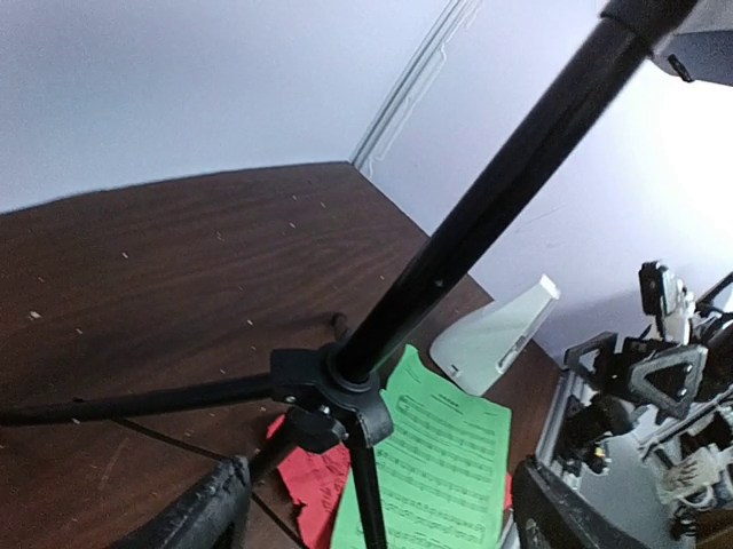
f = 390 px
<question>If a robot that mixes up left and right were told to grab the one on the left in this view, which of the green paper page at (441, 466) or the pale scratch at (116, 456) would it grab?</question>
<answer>the green paper page</answer>
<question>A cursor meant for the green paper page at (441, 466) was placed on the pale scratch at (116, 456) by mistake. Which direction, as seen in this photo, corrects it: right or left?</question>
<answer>right</answer>
